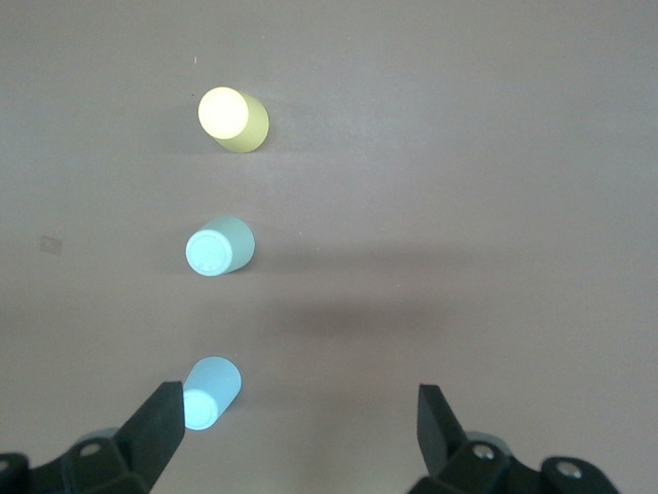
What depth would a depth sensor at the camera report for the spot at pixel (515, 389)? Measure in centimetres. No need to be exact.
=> 58
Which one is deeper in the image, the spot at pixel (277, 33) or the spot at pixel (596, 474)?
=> spot at pixel (277, 33)
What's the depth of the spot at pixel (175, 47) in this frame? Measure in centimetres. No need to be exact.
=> 51
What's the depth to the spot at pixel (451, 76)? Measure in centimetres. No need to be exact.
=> 51
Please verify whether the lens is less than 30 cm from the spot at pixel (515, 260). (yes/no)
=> no
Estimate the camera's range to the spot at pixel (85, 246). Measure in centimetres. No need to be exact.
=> 56
